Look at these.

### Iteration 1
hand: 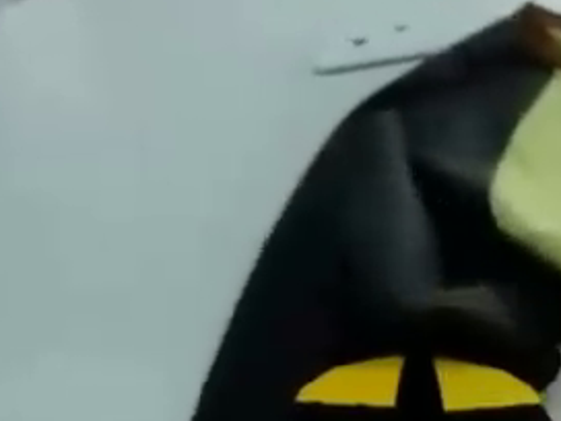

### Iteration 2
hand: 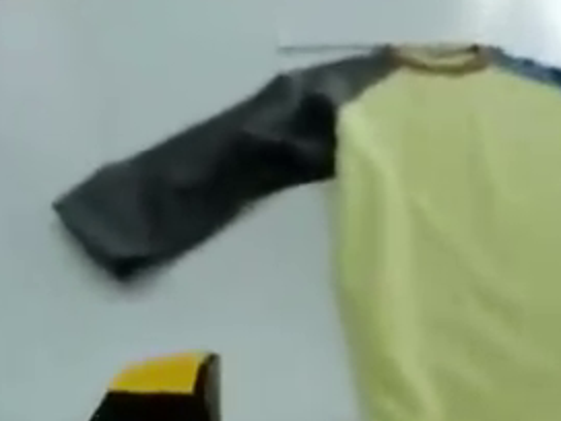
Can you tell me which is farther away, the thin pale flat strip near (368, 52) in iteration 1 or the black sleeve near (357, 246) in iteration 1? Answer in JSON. {"result": "thin pale flat strip"}
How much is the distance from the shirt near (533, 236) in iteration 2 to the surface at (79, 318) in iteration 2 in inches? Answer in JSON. {"result_in": 11.6}
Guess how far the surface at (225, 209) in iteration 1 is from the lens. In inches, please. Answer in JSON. {"result_in": 7.9}
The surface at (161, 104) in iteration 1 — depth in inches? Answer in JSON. {"result_in": 11.0}
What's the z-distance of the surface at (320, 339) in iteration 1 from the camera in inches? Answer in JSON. {"result_in": 5.2}
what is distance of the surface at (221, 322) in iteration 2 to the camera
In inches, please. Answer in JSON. {"result_in": 9.2}
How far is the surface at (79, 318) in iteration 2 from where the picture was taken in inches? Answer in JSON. {"result_in": 9.4}
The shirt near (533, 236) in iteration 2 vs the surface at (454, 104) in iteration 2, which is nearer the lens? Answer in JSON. {"result": "shirt near (533, 236) in iteration 2"}
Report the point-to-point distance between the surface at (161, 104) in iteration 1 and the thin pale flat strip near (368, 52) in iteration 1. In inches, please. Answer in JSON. {"result_in": 5.5}
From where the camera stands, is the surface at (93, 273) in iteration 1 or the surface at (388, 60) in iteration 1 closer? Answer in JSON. {"result": "surface at (93, 273) in iteration 1"}
